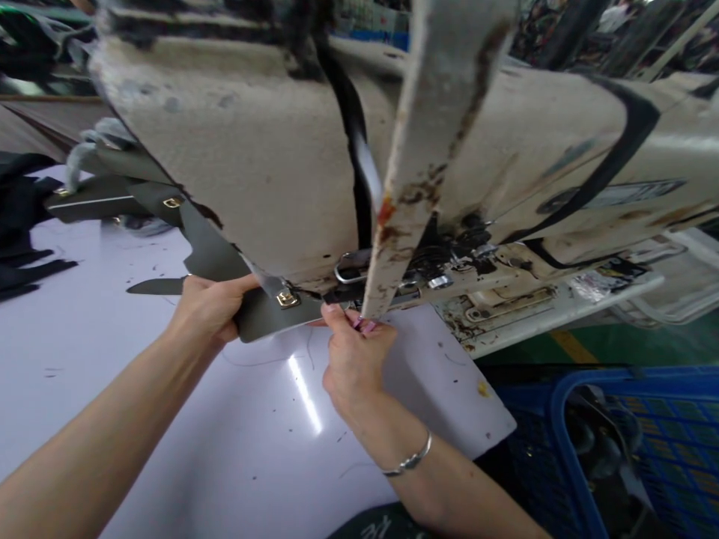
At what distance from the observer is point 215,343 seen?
0.255 meters

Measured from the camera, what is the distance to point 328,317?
25.4 cm

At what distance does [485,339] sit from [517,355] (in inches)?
37.79

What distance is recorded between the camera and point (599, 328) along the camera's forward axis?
44.09 inches

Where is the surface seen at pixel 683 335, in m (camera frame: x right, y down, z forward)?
(2.162, 0.593, 1.188)

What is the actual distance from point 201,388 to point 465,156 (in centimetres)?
46.0

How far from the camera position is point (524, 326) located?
1.323ft

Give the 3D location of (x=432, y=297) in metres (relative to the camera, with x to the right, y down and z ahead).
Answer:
(0.098, 0.050, 0.301)

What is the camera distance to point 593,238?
0.202 meters

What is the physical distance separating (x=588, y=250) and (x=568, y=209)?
0.172 m

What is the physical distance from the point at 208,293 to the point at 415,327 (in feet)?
0.958

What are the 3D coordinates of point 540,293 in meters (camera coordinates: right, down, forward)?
(0.372, 0.068, 0.424)

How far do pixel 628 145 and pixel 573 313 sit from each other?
51.8 cm

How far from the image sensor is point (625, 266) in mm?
472

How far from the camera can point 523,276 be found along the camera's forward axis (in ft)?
0.996

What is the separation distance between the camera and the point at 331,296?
18.2 cm

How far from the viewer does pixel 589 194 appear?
0.100m
